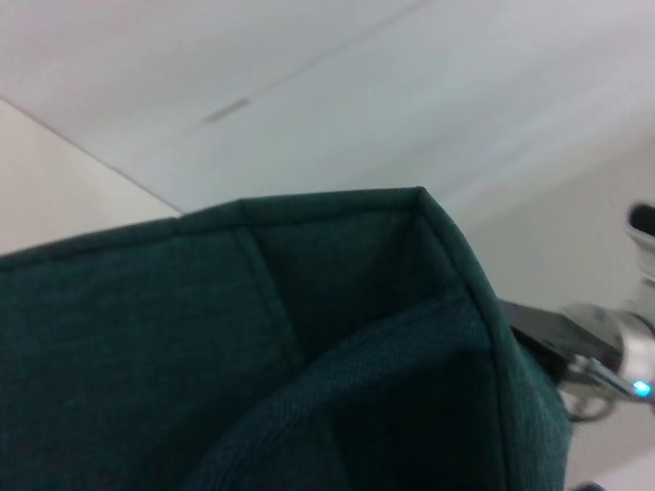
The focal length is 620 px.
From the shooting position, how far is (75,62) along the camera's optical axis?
0.446 metres

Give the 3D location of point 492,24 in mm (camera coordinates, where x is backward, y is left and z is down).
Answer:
(-624, -170, -223)

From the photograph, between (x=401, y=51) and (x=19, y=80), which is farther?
(x=401, y=51)

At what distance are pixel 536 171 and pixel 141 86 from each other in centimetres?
95.7

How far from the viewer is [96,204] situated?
541 mm

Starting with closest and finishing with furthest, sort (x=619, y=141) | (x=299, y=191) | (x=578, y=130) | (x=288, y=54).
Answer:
(x=288, y=54)
(x=299, y=191)
(x=578, y=130)
(x=619, y=141)

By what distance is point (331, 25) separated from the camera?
1.703ft

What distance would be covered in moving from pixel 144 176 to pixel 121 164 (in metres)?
0.042

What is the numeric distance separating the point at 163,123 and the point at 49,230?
0.536ft

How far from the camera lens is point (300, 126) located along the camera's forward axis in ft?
2.177

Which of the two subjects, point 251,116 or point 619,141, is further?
point 619,141

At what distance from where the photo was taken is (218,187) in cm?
72.8

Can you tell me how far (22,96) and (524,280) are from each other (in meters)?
1.265

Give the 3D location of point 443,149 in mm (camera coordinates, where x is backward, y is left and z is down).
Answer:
(-903, -177, -142)

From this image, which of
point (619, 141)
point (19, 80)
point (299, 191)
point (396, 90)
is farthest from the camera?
point (619, 141)

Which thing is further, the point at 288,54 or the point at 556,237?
the point at 556,237

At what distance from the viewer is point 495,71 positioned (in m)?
0.726

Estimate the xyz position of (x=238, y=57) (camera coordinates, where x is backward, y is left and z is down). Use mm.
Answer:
(-513, 67, -156)

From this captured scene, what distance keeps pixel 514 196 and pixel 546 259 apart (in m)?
0.191

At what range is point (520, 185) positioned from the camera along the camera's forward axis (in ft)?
4.352

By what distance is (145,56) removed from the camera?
46.8 centimetres

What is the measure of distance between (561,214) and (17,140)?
4.221ft

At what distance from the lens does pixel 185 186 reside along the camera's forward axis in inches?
27.27
